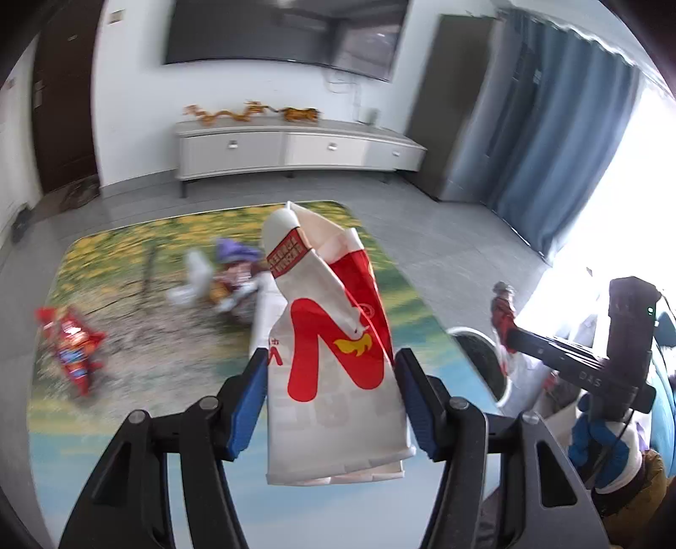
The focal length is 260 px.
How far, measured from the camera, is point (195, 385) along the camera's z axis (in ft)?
0.735

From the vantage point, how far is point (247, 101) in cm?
125.5

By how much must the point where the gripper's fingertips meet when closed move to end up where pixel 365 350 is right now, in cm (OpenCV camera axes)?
(1.3, -0.7, -2.5)

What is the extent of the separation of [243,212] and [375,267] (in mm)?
265

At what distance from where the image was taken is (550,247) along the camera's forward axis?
5.695ft

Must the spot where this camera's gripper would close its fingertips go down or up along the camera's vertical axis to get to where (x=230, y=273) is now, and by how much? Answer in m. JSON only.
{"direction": "up", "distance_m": 0.049}

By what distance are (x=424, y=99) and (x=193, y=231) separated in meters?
2.211

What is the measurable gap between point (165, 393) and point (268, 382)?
19.3 cm

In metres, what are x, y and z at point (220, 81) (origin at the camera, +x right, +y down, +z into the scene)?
(-0.675, -1.201, 1.068)

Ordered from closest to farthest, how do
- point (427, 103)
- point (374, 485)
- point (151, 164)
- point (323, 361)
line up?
point (323, 361) → point (374, 485) → point (151, 164) → point (427, 103)

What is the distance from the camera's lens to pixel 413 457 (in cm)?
21.5

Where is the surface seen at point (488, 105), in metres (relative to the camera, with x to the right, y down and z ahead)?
(1.152, -1.338, 1.332)

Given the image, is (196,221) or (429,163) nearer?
(196,221)

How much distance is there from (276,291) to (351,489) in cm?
21.9

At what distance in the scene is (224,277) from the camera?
0.923 ft

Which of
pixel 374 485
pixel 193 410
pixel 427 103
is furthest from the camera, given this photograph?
pixel 427 103

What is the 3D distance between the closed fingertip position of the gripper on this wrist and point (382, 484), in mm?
173

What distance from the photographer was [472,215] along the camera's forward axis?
1.977 m

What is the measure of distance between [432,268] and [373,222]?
43.5 centimetres

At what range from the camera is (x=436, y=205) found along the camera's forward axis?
6.229 feet

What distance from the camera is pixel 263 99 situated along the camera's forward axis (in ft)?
4.238

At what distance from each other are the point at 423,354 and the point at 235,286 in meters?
0.244

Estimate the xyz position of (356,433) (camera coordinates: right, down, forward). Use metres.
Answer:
(0.009, 0.058, 0.089)

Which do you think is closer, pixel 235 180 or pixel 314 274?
pixel 314 274

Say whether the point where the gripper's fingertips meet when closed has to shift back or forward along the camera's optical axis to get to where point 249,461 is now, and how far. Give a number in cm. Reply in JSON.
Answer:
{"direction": "forward", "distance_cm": 5.5}

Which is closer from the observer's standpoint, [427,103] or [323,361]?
[323,361]

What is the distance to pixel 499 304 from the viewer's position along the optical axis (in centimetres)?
20.7
